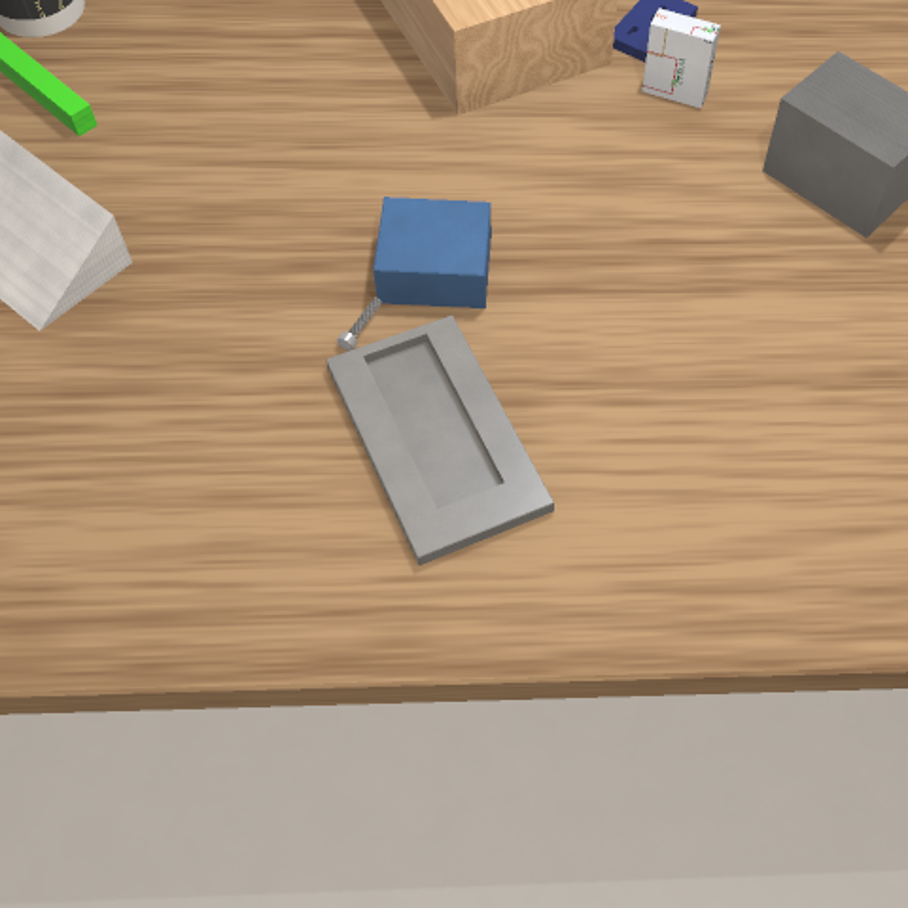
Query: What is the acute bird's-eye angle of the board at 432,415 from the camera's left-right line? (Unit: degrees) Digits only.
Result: 67
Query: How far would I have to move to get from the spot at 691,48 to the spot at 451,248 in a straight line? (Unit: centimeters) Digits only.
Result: 23
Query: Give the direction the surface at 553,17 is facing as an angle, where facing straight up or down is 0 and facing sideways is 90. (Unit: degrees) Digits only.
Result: 90
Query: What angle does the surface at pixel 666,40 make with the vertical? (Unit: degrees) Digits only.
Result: 0
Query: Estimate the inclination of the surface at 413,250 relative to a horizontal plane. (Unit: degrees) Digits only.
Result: 0
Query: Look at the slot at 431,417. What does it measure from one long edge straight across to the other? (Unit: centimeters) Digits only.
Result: 4
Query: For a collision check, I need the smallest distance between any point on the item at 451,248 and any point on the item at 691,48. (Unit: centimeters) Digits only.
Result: 18
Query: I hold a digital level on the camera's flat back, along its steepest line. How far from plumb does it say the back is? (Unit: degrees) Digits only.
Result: 59
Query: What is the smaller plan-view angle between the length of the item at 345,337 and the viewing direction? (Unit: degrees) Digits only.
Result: 33
